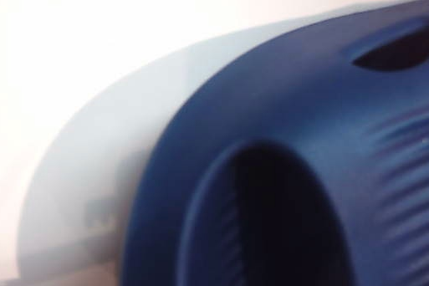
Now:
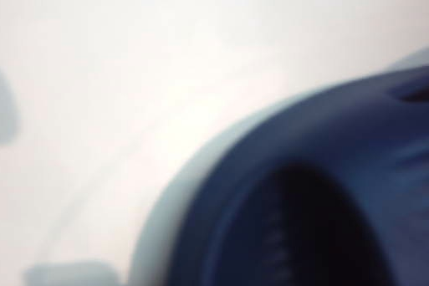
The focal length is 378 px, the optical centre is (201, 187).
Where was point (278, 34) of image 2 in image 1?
out of view
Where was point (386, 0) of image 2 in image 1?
out of view
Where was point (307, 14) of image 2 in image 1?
out of view
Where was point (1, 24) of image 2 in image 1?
out of view
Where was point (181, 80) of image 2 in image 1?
out of view
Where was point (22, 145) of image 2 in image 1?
out of view
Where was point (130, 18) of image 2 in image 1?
out of view
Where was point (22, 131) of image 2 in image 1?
out of view
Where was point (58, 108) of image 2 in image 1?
out of view
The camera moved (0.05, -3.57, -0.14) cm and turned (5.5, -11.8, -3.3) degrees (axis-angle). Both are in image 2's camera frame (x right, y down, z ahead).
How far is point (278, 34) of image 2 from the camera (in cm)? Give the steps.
Match in image 1: out of view, so can't triangulate
Depth by eye ≈ 13.5 cm
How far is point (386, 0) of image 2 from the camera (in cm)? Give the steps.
Match in image 1: out of view, so can't triangulate
Depth by eye ≈ 14.4 cm
